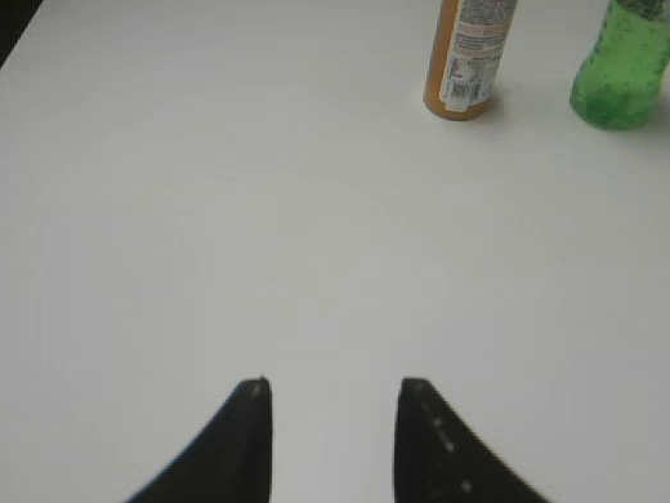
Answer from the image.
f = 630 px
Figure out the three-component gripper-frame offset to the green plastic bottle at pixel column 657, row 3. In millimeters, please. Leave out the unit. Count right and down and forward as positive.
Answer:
(+211, -83, +340)
